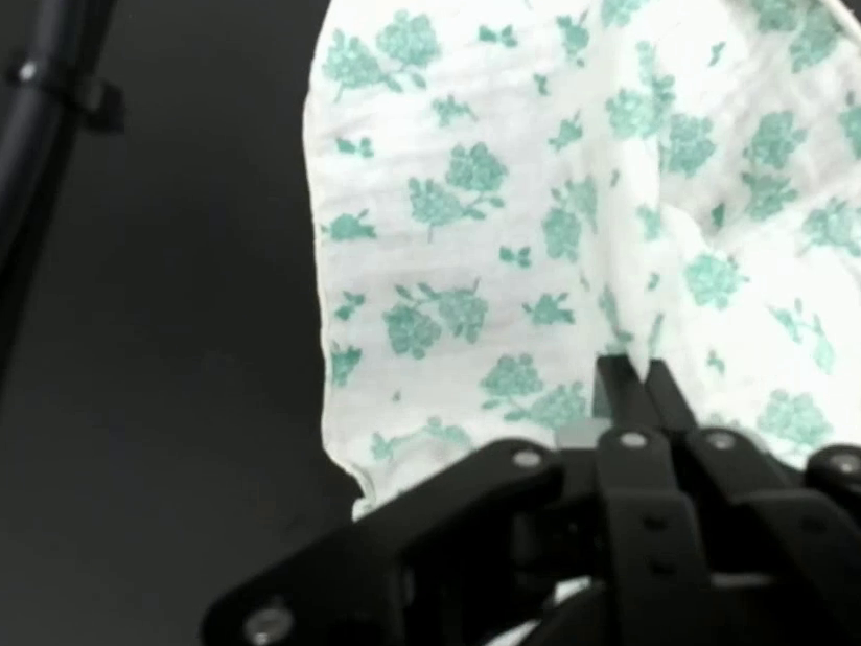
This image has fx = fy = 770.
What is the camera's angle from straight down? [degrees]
about 14°
